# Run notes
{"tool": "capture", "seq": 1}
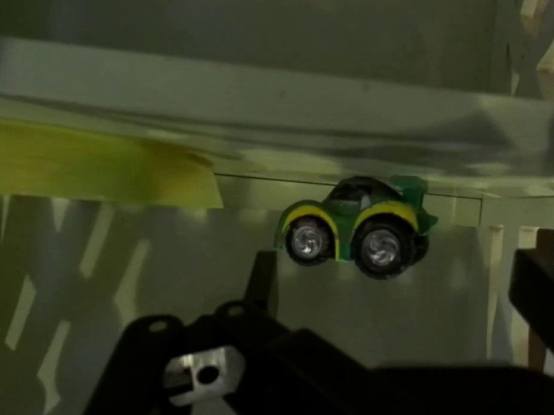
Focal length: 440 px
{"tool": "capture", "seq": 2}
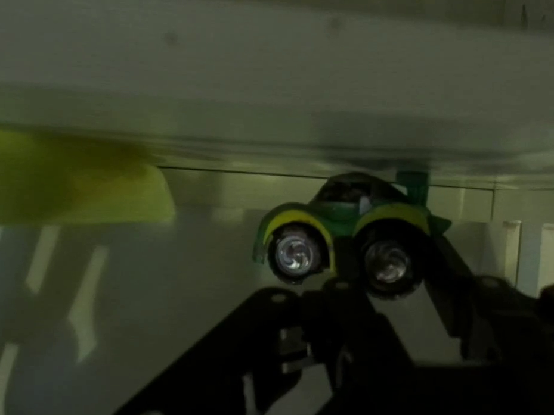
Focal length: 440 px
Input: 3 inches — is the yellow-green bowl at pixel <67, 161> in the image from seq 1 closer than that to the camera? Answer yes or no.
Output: No.
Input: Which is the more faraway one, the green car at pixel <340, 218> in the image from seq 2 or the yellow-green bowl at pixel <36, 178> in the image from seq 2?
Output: The green car.
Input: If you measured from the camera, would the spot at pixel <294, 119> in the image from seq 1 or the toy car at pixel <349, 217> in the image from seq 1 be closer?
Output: The spot at pixel <294, 119> in the image from seq 1.
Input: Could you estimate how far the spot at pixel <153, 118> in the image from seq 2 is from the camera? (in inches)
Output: 3.0 inches.
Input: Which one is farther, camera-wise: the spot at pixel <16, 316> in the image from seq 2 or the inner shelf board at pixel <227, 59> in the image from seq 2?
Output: The spot at pixel <16, 316> in the image from seq 2.
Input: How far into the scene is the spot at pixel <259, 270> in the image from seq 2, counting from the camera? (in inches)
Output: 11.2 inches.
